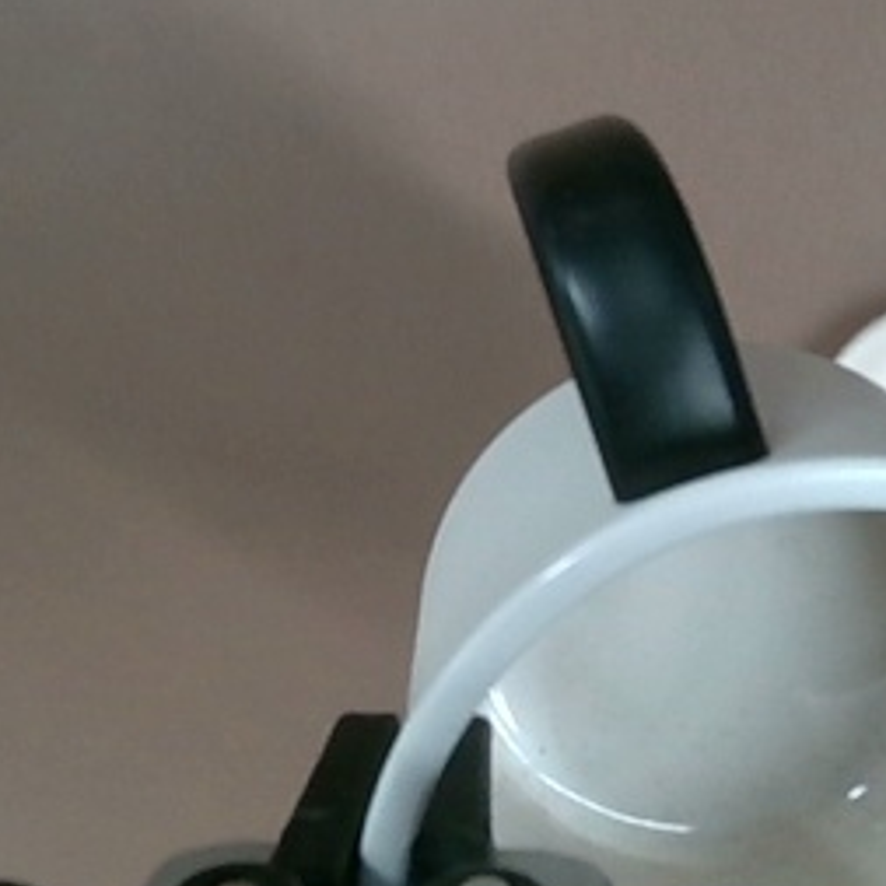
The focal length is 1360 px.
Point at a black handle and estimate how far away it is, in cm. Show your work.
Pixel: (625, 299)
Endpoints: (575, 124), (692, 476)
Span in the image = √((692 − 575)² + (476 − 124)²) = 371 px
Actual span ≈ 3.7 cm
Distance from the camera = focal length × actual span / span in the image = 1360 × 3.7 / 371 = 13.6 cm
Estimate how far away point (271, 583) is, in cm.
35.3
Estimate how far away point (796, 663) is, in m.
0.209
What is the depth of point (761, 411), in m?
0.147
